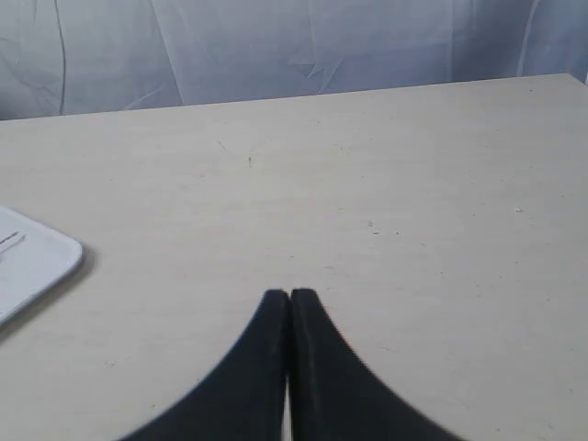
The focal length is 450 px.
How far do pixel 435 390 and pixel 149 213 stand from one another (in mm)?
308

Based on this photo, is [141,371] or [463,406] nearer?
[463,406]

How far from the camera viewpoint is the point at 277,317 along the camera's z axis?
0.098 m

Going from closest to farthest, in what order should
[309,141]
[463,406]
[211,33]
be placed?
[463,406] → [309,141] → [211,33]

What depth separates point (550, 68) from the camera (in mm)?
758

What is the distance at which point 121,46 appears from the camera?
766 millimetres

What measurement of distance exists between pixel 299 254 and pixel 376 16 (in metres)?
0.480

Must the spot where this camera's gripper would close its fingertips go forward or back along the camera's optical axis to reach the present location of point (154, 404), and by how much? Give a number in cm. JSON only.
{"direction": "forward", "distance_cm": 16.2}

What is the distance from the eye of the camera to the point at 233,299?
347mm

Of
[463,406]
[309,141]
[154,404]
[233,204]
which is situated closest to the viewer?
[463,406]

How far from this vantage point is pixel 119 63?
0.784 metres

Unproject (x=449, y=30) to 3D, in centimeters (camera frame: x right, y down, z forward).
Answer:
(24.7, -26.8, 71.5)

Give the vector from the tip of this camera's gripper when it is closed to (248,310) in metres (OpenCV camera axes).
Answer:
(-0.032, 0.049, 0.217)

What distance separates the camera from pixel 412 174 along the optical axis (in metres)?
0.466

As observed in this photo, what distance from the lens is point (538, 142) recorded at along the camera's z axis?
490mm

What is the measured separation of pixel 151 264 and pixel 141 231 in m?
0.051

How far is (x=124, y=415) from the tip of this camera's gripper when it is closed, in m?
0.213

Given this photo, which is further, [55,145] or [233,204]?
[55,145]

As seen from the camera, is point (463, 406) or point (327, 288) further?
point (327, 288)

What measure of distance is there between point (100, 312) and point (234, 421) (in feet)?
1.066

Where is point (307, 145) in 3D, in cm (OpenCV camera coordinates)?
(1.8, -6.7, 53.8)

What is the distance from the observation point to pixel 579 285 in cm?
32.6

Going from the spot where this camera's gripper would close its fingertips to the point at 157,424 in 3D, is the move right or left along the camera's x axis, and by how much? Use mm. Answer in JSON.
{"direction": "left", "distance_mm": 18}

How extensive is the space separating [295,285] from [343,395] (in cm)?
28.4

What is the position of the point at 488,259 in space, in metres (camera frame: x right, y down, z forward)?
(0.153, 0.045, 0.355)

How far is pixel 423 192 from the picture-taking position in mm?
437

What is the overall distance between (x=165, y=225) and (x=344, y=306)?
198 mm
